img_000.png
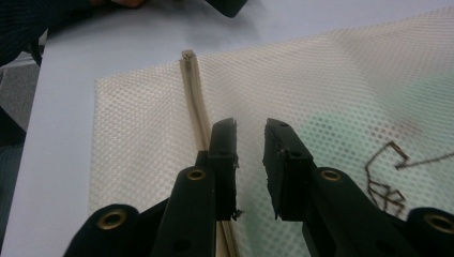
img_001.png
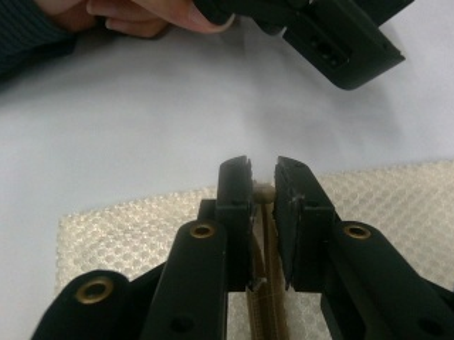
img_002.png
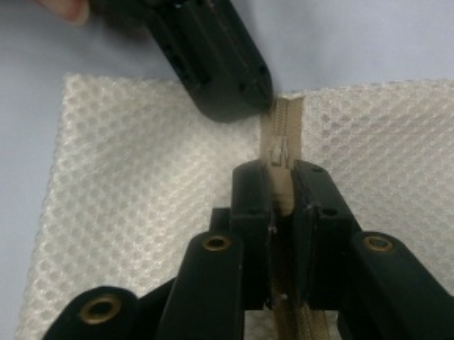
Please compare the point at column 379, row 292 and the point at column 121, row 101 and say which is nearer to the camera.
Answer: Should be the point at column 379, row 292.
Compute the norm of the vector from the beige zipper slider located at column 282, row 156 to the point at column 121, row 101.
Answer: roughly 6 centimeters
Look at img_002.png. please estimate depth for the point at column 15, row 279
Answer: Roughly 11 centimeters from the viewpoint.
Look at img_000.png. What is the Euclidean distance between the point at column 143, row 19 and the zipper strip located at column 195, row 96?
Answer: I'd say 12 centimeters.
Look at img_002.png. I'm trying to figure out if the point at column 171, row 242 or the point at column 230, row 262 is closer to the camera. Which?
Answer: That would be the point at column 230, row 262.
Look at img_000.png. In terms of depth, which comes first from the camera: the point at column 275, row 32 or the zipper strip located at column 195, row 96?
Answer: The zipper strip located at column 195, row 96.
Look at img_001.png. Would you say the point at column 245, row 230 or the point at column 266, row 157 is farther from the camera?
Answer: Looks like the point at column 266, row 157.
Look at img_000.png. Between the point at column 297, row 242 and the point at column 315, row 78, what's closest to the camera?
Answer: The nearer one is the point at column 297, row 242.
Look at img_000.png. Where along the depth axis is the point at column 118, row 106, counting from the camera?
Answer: It's about 18 centimeters away.
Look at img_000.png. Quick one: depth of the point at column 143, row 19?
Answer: Around 24 centimeters.
